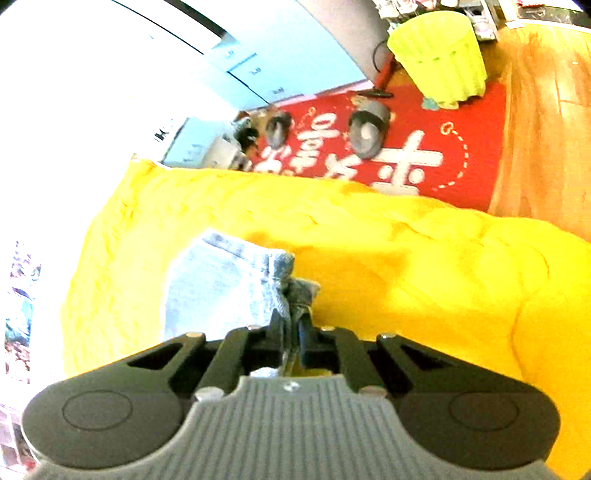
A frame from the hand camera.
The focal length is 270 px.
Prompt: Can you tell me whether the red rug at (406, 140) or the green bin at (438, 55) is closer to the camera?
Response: The nearer one is the green bin.

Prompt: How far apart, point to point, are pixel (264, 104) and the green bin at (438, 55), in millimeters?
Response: Straight line: 1351 millimetres.

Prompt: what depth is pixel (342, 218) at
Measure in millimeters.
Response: Roughly 276 millimetres.

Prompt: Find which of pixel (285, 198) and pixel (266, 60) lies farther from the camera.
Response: It's pixel (266, 60).

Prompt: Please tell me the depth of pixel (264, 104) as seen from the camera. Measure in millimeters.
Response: Maybe 1701 millimetres.

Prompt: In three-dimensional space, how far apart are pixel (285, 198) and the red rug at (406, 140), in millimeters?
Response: I'd say 730 millimetres.

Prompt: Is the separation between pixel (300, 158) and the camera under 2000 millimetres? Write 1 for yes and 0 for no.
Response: 1

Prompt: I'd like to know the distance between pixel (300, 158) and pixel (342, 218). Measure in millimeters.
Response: That's roughly 1077 millimetres.

